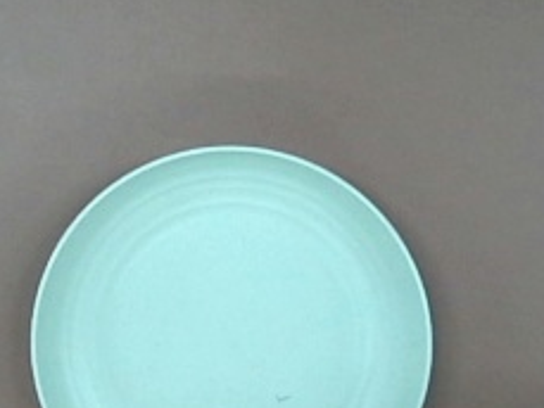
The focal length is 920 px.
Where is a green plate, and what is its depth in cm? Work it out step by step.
Location: (233, 342)
Opposite edges: (32, 345), (433, 345)
Size in the image = 433 - 32 = 401 px
Actual size ≈ 22.9 cm
Depth = focal length · actual size / size in the image = 920 · 22.9 / 401 = 52.5 cm
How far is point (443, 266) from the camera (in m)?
0.54
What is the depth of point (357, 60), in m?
0.52
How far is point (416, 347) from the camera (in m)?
0.53
